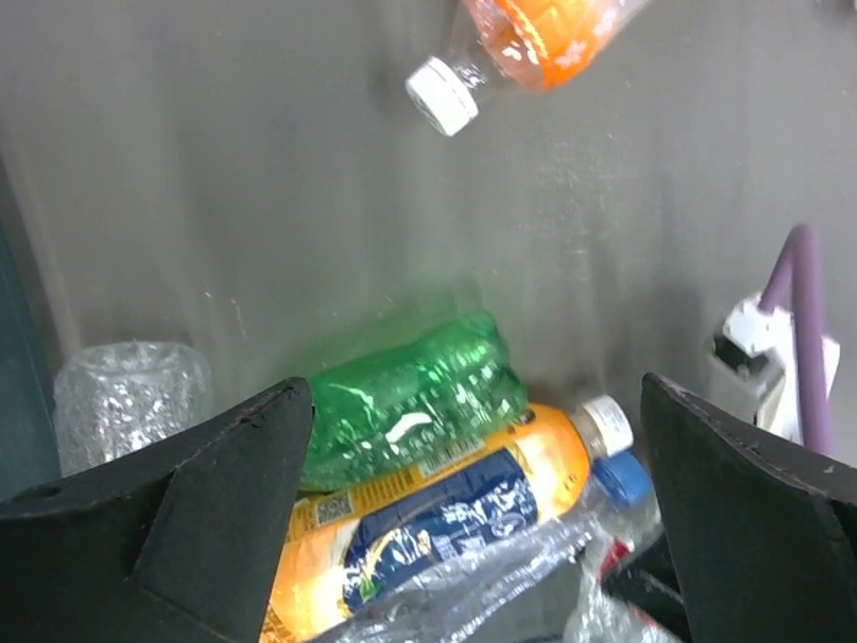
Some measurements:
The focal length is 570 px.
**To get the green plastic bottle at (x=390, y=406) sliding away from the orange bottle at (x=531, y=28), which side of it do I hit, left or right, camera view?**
right

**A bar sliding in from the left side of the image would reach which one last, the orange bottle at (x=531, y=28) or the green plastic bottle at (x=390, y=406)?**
the orange bottle

